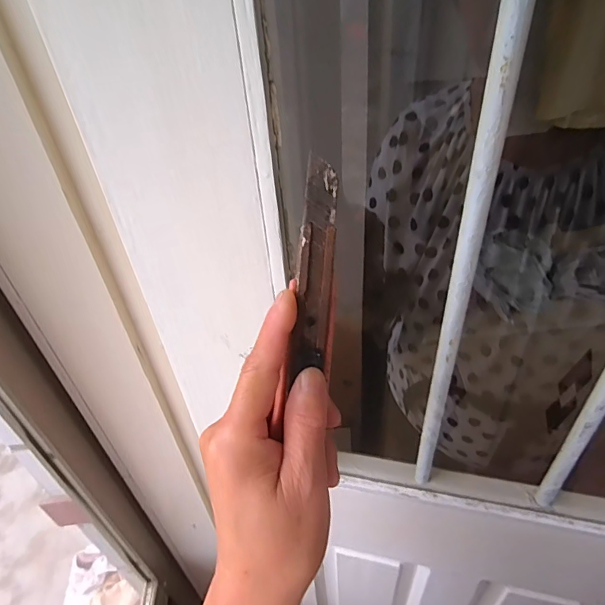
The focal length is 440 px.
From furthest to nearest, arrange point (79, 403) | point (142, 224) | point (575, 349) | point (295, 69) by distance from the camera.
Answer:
point (295, 69), point (575, 349), point (79, 403), point (142, 224)

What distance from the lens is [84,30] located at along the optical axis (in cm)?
21.4

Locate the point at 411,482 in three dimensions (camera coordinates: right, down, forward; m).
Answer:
(0.107, 0.176, 0.426)

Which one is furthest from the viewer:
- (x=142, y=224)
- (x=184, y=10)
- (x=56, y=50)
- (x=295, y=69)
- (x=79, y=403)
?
(x=295, y=69)

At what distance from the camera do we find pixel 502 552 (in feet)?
1.522

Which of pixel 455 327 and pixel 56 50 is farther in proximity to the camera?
pixel 455 327

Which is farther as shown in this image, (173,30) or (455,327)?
(455,327)

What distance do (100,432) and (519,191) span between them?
543 mm

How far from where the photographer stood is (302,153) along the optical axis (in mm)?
747

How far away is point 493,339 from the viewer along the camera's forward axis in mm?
562

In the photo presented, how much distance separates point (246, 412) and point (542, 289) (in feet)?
1.418

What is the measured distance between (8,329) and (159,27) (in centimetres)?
30.2

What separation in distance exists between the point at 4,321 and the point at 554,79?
111.3 cm

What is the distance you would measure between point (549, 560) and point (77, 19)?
0.602 m

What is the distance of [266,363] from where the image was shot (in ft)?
0.713

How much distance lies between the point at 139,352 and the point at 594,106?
1.092m

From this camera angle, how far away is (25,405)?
0.394m

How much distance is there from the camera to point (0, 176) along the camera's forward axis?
31.2 centimetres

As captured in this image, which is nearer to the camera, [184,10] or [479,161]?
[184,10]

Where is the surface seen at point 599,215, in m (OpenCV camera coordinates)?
(0.319, -0.093, 0.465)

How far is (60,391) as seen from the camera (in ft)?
1.462

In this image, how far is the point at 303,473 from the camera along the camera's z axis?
204 millimetres

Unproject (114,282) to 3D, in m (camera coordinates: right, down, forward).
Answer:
(-0.160, -0.017, 0.373)
